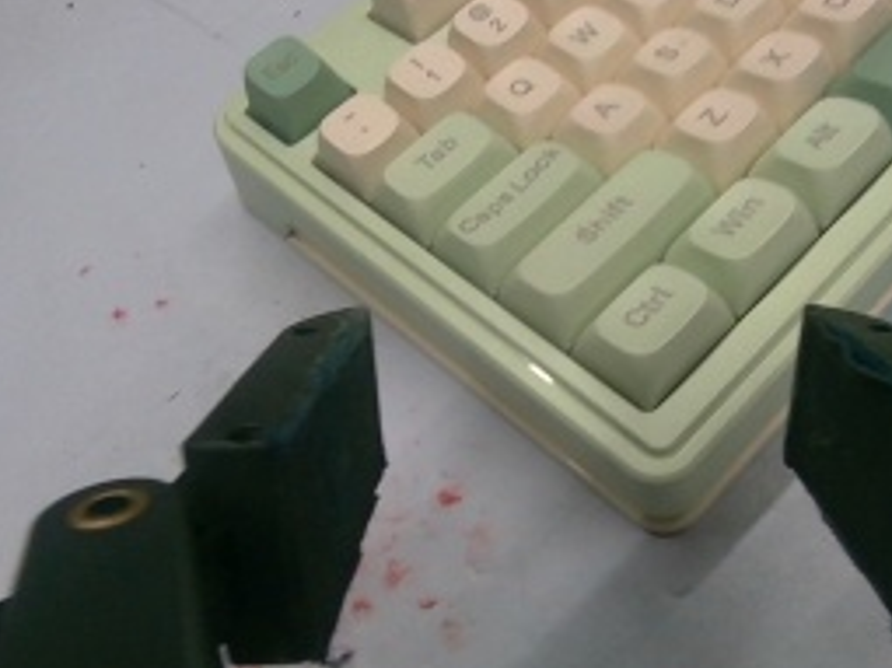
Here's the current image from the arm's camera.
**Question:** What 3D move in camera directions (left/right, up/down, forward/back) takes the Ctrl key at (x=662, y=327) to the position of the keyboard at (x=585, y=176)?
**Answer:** 1.1 cm left, then 3.0 cm up, then 2.0 cm forward.

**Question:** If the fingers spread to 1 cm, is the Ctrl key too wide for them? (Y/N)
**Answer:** Y.

